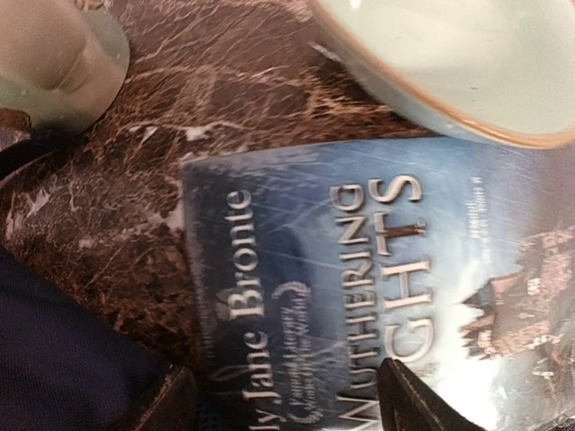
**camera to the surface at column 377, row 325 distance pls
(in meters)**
0.098

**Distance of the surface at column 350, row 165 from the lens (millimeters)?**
103

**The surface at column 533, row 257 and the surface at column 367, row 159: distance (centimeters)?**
8.2

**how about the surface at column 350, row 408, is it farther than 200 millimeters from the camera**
no

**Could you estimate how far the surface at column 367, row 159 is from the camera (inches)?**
4.1

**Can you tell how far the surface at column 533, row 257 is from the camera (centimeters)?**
9.6

